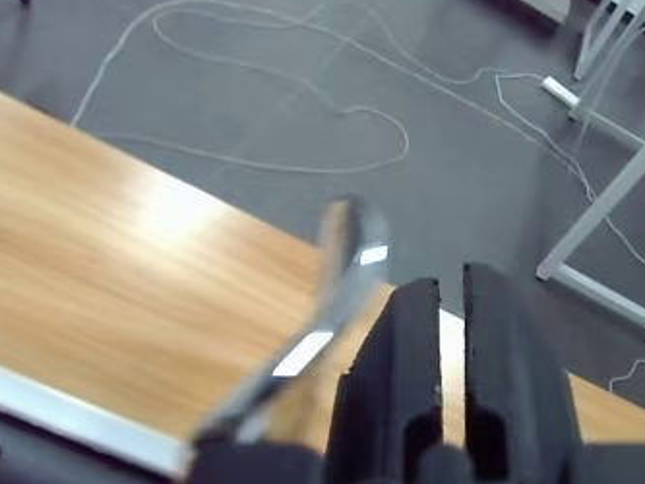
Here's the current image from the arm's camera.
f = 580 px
[request] What distance is there between point (287, 113) and point (51, 35) (centimeters)?
[reply] Approx. 68 cm.
[request] How far is point (204, 221) from point (430, 229) (centimeters)?
[reply] Approx. 132 cm.
[request] which one is more distant point (510, 53) or point (626, 318)
[reply] Point (510, 53).
[request] Range to point (51, 35) (centimeters)?
[reply] Approx. 191 cm.
[request] How far into the scene is point (204, 221), counting from the camera (centimeters)?
[reply] Approx. 57 cm.
[request] Let me know the depth of point (479, 177). Measure in centimeters.
[reply] Approx. 209 cm.
[request] Camera-to-point (430, 229) range (centimeters)?
[reply] Approx. 181 cm.
[request] Tell me if point (287, 113) is nearer to the camera than 300 cm.
[reply] Yes.
